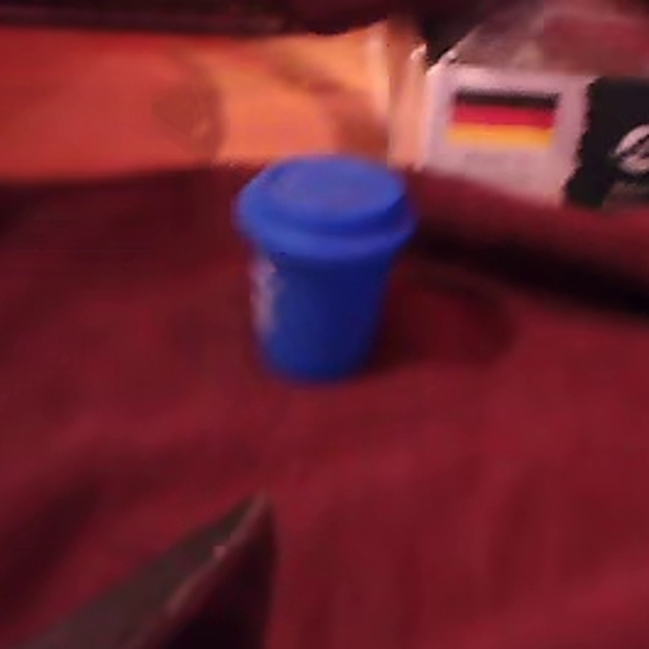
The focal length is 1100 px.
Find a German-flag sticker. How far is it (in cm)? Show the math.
Pixel: (483, 118)
Endpoints: (450, 116), (555, 121)
Size in pixels = sqrt((555 - 450)^2 + (121 - 116)^2) = 105 px
Physical size ≈ 2.6 cm
Distance = focal length * physical size / size in pixels = 1100 * 2.6 / 105 = 27.2 cm
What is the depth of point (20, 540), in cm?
18.3
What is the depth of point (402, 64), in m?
0.29
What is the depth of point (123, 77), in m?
0.35
